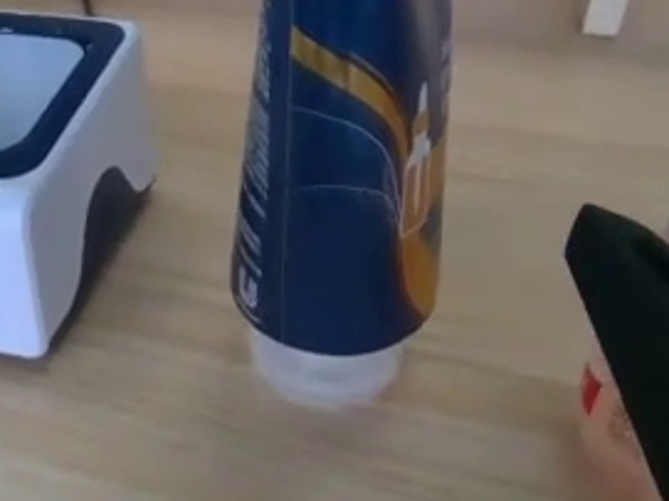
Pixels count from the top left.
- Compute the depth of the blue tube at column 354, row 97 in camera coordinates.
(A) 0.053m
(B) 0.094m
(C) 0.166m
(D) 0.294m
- C
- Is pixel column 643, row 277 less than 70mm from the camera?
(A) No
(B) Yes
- A
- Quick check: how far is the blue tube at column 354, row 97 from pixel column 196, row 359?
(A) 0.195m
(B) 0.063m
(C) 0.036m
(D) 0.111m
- D
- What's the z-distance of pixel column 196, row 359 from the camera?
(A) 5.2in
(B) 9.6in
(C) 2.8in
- B
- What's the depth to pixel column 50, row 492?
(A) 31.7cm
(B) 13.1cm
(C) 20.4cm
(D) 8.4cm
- C
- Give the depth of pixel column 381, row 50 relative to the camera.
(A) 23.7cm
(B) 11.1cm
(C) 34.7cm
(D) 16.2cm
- D
